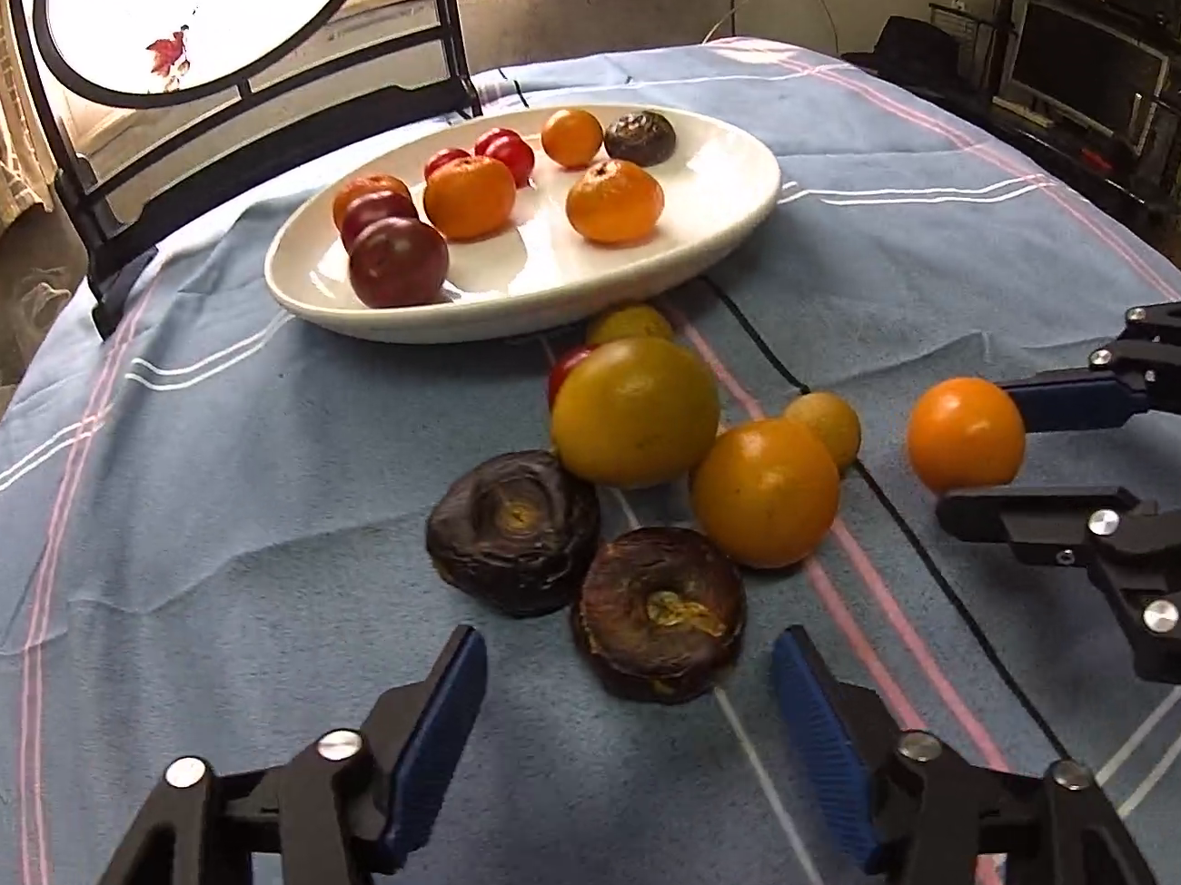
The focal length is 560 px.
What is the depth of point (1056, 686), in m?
0.11
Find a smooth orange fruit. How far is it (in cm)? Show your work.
Pixel: (764, 492)
Opposite edges: (725, 552), (812, 431)
Apparent size = √((812 - 725)² + (552 - 431)²) = 149 px
True size ≈ 3.6 cm
Depth = focal length · true size / apparent size = 560 · 3.6 / 149 = 13.5 cm
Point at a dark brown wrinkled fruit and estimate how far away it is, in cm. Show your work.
Pixel: (659, 619)
Opposite edges: (658, 527), (658, 702)
Apparent size = 702 - 527 = 175 px
True size ≈ 4.0 cm
Depth = focal length · true size / apparent size = 560 · 4.0 / 175 = 12.8 cm
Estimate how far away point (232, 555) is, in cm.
15.3
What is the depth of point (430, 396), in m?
0.19
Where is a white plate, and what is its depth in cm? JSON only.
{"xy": [704, 213], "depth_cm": 24.4}
